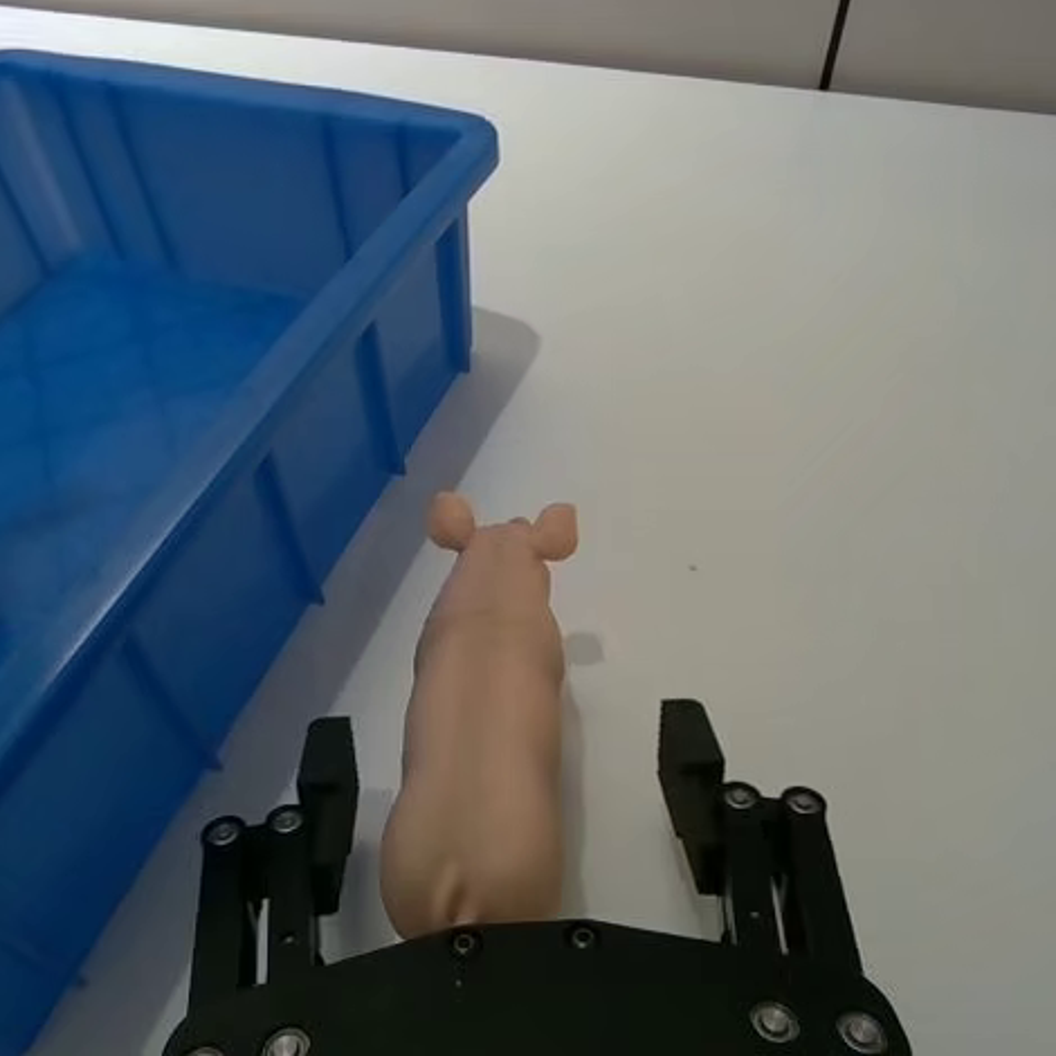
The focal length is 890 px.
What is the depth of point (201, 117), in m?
0.260
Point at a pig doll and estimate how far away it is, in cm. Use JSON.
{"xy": [486, 708], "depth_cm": 15.1}
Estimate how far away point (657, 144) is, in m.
0.370
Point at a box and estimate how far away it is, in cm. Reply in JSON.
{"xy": [461, 169], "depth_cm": 22.2}
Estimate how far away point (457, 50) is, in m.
0.442
